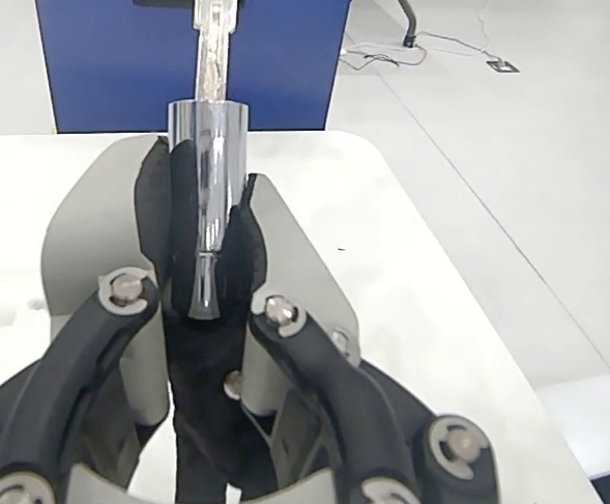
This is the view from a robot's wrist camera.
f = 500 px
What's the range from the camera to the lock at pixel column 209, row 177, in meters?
Approximately 0.113 m
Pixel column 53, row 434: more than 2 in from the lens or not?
Yes
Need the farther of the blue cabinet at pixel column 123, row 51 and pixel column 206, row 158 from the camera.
The blue cabinet at pixel column 123, row 51
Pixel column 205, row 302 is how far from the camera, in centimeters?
Approximately 11.5 cm
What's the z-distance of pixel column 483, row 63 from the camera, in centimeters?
Approximately 252.5 cm
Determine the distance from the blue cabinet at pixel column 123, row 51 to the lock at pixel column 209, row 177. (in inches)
Approximately 22.9 in
